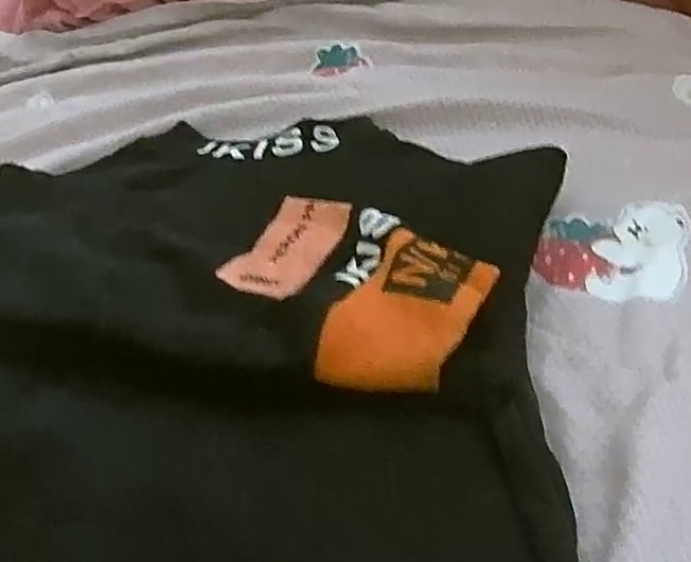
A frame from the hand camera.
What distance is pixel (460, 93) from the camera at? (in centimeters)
44.7 cm
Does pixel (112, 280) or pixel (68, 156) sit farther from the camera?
pixel (68, 156)
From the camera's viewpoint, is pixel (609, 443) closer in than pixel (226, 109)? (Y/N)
Y
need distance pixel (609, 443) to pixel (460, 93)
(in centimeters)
29.9 cm
